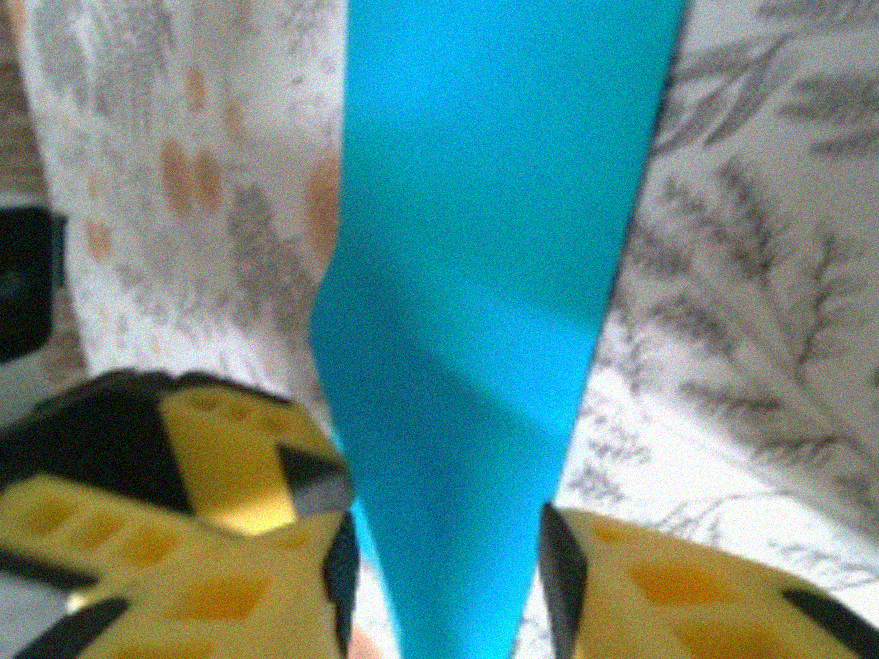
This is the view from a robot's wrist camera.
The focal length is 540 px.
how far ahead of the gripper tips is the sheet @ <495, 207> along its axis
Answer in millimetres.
~60 mm.
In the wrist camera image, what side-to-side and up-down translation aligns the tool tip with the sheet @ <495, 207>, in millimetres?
Right by 12 mm and up by 44 mm.
